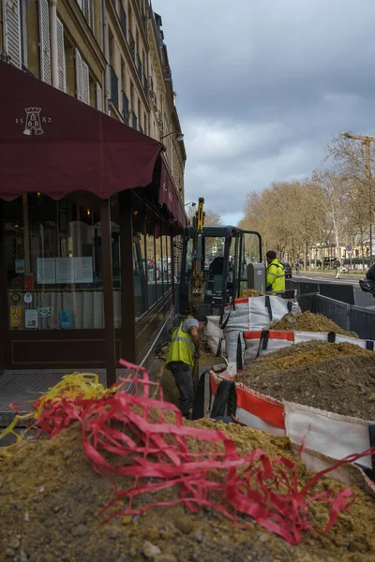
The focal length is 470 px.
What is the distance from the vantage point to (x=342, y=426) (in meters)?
2.54

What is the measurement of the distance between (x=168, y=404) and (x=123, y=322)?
186 inches

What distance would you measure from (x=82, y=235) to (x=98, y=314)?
3.81 ft

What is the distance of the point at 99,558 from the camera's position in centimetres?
152

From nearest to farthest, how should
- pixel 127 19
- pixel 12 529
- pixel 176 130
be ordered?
pixel 12 529 < pixel 127 19 < pixel 176 130

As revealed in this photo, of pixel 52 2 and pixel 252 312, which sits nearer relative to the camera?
pixel 252 312

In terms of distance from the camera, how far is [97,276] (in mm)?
6867

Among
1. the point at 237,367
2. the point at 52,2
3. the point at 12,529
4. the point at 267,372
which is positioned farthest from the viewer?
the point at 52,2

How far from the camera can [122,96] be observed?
18.1 meters

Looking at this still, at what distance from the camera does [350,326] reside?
28.7 ft

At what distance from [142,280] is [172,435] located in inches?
254

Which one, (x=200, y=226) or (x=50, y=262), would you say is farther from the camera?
(x=200, y=226)

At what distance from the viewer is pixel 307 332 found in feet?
17.2

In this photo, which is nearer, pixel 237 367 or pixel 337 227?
pixel 237 367

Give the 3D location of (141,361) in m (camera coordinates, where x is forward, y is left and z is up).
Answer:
(7.05, 0.69, -1.19)

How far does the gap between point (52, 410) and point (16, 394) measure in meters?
3.73

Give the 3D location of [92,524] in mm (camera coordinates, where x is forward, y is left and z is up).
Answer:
(1623, 326, -833)

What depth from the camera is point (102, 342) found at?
6652 mm

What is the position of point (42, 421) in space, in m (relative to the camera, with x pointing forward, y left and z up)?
(2.35, 0.72, -0.70)

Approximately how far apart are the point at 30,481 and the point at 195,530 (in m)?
0.70

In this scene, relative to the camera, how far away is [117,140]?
4988mm

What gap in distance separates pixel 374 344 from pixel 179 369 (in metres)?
2.53

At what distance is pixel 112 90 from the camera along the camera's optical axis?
1609 cm
